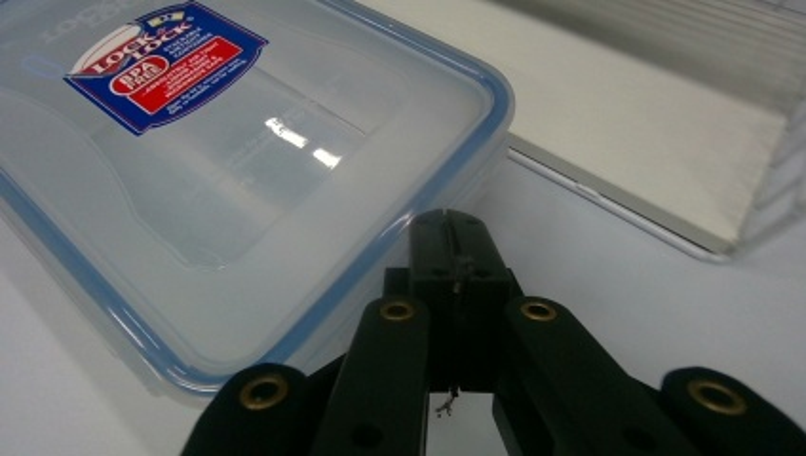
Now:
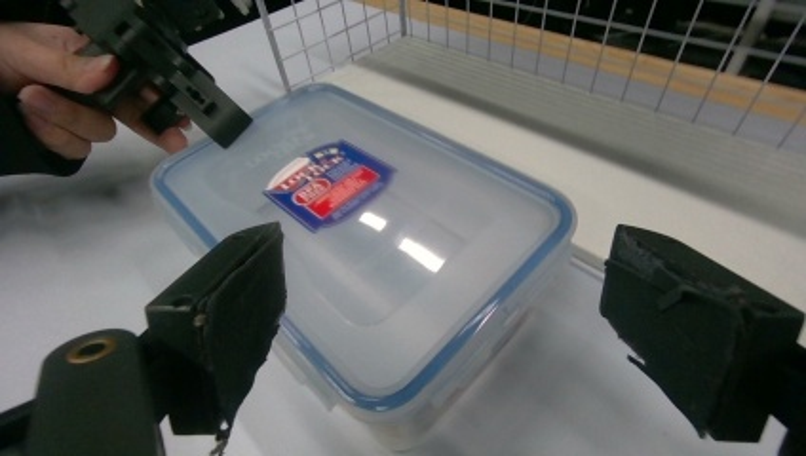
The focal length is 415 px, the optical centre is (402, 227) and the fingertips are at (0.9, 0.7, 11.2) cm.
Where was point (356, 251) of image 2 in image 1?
[204, 158]
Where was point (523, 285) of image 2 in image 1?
[449, 188]
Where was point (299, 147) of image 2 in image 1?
[126, 10]
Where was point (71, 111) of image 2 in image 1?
out of view
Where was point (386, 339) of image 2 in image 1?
[246, 282]
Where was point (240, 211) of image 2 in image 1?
[32, 108]
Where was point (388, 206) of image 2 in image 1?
[255, 91]
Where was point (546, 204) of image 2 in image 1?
[474, 82]
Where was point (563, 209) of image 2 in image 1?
[496, 90]
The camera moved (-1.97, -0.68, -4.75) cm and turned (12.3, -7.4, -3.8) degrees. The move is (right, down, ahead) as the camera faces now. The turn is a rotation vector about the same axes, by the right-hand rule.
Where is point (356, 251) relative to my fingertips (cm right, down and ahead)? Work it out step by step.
Match in image 1: (204, 158)
Lens distortion: small
With the camera's turn undone = (204, 158) rotated by (-12.3, 7.4, 3.8) degrees = (271, 239)
Disparity in x = 271 - 356 = -85 px
Pixels from centre = 271 - 402 = -131 px
Depth = (focal length · move right - pixels from centre · move ahead) / disparity = (415 · (-1.97) - (-131) · (-4.75)) / (-85) = (-817.55 - 622.25) / (-85) = -1439.8 / (-85) = 16.9 cm
Right of the camera = (x - centre x) · depth / focal length = (356 - 402) · 16.9 / 415 = -1.9 cm
Down from the camera = (y - centre y) · depth / focal length = (251 - 227) · 16.9 / 415 = 1.0 cm
Offset = (right, down, depth) - fingertips = (-1.9, 1.0, 16.9) - (0.9, 0.7, 11.2) = (-2.8, 0.3, 5.7) cm
Between the fingers? no
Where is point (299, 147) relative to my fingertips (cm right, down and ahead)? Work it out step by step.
Match in image 1: (126, 10)
Lens distortion: small
With the camera's turn undone = (126, 10) rotated by (-12.3, 7.4, 3.8) degrees = (226, 110)
Disparity in x = 226 - 299 = -73 px
Pixels from centre = 226 - 402 = -176 px
Depth = (focal length · move right - pixels from centre · move ahead) / disparity = (415 · (-1.97) - (-176) · (-4.75)) / (-73) = (-817.55 - 836) / (-73) = -1653.55 / (-73) = 22.7 cm
Right of the camera = (x - centre x) · depth / focal length = (299 - 402) · 22.7 / 415 = -5.6 cm
Down from the camera = (y - centre y) · depth / focal length = (147 - 227) · 22.7 / 415 = -4.4 cm
Offset = (right, down, depth) - fingertips = (-5.6, -4.4, 22.7) - (0.9, 0.7, 11.2) = (-6.5, -5.1, 11.5) cm
Between the fingers? no
